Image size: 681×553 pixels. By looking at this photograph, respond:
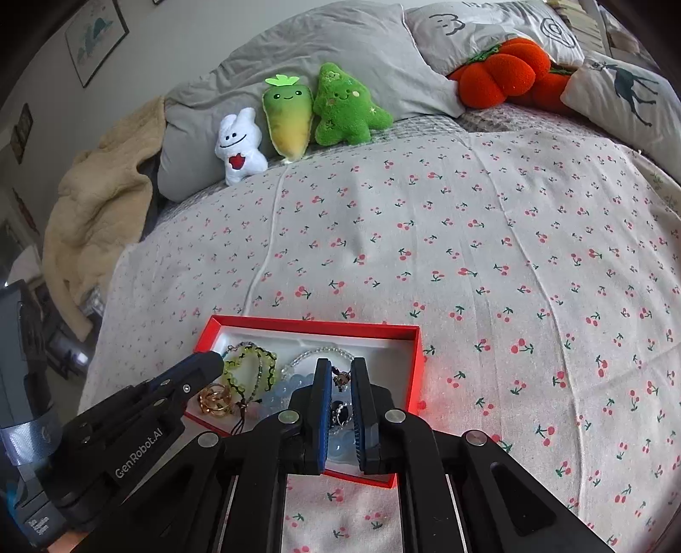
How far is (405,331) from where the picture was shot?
0.154 metres

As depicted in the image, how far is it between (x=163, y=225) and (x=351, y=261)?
18.70 inches

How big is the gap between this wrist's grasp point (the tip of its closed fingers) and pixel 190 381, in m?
0.092

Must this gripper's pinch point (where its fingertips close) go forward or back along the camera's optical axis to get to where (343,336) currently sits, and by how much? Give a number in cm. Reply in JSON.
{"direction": "forward", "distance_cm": 4.9}

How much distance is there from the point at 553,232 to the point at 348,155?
0.307m

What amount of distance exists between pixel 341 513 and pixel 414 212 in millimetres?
302

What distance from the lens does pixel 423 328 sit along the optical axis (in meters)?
0.205

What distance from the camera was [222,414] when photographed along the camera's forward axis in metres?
0.168

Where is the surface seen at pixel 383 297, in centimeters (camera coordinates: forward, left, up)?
(22.7, -3.6, 0.2)

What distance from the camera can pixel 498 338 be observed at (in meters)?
0.176

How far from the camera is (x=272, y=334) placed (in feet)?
0.658

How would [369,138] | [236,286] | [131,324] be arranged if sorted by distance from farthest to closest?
[369,138]
[131,324]
[236,286]

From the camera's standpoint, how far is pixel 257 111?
1.590 ft

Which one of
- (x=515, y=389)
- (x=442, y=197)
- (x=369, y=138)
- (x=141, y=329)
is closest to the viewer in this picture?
(x=515, y=389)

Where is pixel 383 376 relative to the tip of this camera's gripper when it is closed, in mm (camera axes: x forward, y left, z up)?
(26, -25, -11)

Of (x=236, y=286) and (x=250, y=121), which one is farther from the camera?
(x=250, y=121)

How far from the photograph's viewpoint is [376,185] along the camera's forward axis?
31.4cm

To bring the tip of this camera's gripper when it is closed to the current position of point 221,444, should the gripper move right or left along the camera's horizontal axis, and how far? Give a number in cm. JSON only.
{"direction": "left", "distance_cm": 3.7}

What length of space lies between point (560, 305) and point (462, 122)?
0.586 m

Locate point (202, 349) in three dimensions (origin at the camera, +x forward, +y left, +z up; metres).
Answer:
(0.205, 0.122, -0.044)

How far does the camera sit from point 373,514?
0.423 ft

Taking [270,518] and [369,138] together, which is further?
[369,138]

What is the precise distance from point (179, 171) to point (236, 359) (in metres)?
0.702

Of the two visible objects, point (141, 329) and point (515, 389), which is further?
point (141, 329)

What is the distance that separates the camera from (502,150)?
0.954 feet

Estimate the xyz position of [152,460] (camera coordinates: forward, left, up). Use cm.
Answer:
(6.9, 7.5, -6.4)

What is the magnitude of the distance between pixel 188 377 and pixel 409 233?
24.8 centimetres
